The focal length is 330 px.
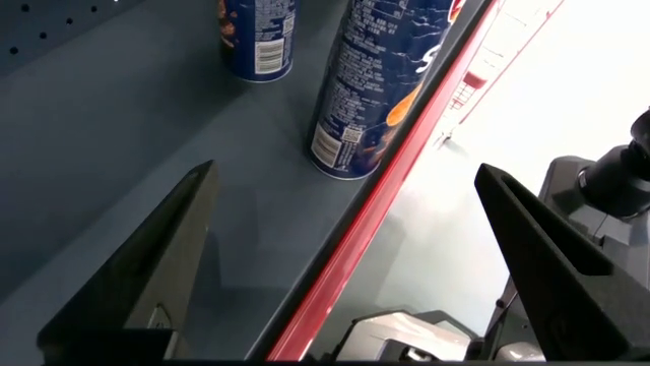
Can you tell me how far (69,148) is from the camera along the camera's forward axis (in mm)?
250

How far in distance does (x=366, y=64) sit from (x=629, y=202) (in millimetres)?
489

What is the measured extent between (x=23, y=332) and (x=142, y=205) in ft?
0.307

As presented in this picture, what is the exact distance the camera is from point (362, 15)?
0.167 metres

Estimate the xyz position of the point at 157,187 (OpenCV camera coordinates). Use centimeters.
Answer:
(-12.3, -0.2, 24.5)

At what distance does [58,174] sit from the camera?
23.9cm

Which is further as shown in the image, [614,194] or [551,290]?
[614,194]

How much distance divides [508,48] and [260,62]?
935 mm

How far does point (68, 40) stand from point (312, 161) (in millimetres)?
248

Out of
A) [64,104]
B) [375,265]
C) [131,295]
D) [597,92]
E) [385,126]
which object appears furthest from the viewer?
[597,92]

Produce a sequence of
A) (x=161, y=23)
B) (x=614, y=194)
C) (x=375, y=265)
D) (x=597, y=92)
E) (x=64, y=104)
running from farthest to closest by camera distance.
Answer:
(x=597, y=92) > (x=375, y=265) > (x=614, y=194) > (x=161, y=23) > (x=64, y=104)

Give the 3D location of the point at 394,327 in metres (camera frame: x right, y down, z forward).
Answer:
(0.199, 0.396, 0.959)

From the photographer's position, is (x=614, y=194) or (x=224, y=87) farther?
(x=614, y=194)

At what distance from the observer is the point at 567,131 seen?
1.624 metres

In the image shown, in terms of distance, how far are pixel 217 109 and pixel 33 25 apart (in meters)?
0.158

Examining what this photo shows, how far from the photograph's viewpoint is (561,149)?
1.596 meters

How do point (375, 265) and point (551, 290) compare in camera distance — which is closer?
point (551, 290)

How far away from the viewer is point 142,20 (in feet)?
1.084

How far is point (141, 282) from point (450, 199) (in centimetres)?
151.8

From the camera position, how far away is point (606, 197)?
0.472 meters

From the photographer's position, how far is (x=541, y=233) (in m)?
0.091

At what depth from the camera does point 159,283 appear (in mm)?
79

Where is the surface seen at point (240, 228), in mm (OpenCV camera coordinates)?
(-61, 28, 239)
